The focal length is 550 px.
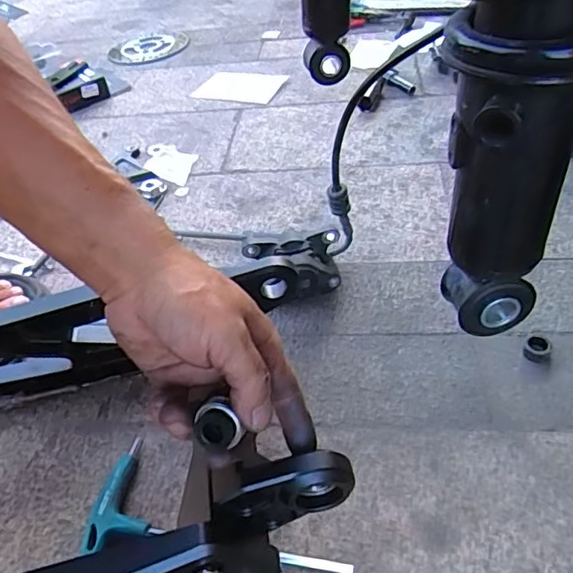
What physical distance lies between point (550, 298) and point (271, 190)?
0.361m

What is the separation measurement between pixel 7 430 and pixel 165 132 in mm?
526

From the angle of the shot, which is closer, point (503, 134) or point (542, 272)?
point (503, 134)

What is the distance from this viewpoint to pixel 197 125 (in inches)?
34.38

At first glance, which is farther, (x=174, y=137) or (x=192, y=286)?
(x=174, y=137)

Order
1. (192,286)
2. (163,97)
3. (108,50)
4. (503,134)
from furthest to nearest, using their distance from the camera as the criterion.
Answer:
(108,50) > (163,97) > (192,286) > (503,134)

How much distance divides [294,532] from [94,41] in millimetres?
1137

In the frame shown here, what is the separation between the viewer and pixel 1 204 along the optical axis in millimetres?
292

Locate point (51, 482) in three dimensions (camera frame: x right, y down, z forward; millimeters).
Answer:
(-194, 162, 460)

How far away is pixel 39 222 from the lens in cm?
29.1

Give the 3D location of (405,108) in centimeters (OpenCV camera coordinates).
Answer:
(18.5, -27.5, 83.6)

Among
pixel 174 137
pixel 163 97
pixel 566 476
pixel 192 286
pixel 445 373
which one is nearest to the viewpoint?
pixel 192 286

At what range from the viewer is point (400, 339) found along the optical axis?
523 millimetres

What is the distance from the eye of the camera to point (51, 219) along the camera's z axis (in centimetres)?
28.8

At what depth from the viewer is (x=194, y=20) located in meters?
1.205

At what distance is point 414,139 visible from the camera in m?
0.769

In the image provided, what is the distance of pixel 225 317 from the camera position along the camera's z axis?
279mm

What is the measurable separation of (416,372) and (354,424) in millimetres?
77

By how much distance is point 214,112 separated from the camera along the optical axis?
890 millimetres

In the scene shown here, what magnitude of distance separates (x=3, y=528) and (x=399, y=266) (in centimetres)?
43.1

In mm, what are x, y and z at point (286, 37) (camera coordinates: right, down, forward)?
(-1, -500, 1084)

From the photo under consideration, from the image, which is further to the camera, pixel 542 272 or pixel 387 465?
pixel 542 272

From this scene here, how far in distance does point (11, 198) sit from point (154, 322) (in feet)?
0.326
